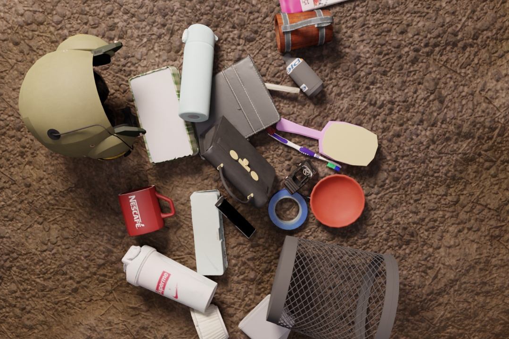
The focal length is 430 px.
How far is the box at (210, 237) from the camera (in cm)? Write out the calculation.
Edges: (204, 190), (212, 275)
True size across the view ~ 20.1 cm
Apparent size = sqrt((212 - 204)**2 + (275 - 190)**2) = 85 px
Distance = focal length * true size / apparent size = 430 * 20.1 / 85 = 101.7 cm
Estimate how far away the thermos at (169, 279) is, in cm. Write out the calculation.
Edges: (122, 257), (213, 296)
True size across the view ~ 22.8 cm
Apparent size = sqrt((213 - 122)**2 + (296 - 257)**2) = 99 px
Distance = focal length * true size / apparent size = 430 * 22.8 / 99 = 99.0 cm
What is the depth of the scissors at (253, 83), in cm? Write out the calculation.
Edges: (242, 59), (279, 120)
True size across the view ~ 16.0 cm
Apparent size = sqrt((279 - 242)**2 + (120 - 59)**2) = 71 px
Distance = focal length * true size / apparent size = 430 * 16.0 / 71 = 96.9 cm
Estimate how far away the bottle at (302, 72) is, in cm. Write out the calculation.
Edges: (285, 54), (318, 93)
True size across the view ~ 11.3 cm
Apparent size = sqrt((318 - 285)**2 + (93 - 54)**2) = 51 px
Distance = focal length * true size / apparent size = 430 * 11.3 / 51 = 95.3 cm
